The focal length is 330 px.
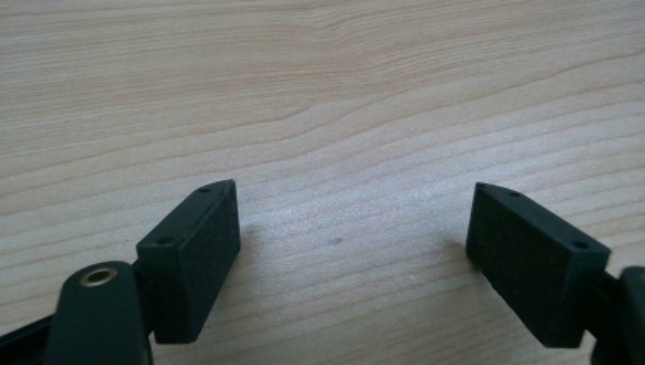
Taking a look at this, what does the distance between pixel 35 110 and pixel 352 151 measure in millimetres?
132

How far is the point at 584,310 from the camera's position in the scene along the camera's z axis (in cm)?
6.5

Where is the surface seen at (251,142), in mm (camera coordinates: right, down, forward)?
(-28, -16, 131)

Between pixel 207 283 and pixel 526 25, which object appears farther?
pixel 526 25

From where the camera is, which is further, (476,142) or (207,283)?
(476,142)

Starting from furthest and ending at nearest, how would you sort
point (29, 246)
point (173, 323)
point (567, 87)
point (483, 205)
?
point (567, 87) > point (29, 246) > point (483, 205) > point (173, 323)

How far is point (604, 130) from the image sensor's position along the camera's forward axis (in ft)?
0.44

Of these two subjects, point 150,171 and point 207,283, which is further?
point 150,171

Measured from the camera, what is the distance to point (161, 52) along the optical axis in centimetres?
15.2

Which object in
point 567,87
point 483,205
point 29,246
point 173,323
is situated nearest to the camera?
point 173,323

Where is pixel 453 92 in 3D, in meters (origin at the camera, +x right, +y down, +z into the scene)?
(0.056, -0.039, 0.142)

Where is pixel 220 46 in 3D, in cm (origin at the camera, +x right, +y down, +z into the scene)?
(-4.7, -6.3, 15.4)

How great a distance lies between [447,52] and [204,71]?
111 millimetres

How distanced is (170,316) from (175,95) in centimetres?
10.4

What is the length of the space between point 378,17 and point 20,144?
0.17m

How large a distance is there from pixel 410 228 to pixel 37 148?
0.479 ft

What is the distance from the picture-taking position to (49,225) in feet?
0.38

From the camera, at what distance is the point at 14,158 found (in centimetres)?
12.7

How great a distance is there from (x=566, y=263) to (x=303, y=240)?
0.07 metres

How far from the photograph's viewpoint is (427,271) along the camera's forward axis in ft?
0.36

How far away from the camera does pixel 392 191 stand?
12.3 centimetres

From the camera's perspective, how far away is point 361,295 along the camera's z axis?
10.8 centimetres

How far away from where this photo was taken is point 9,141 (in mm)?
130
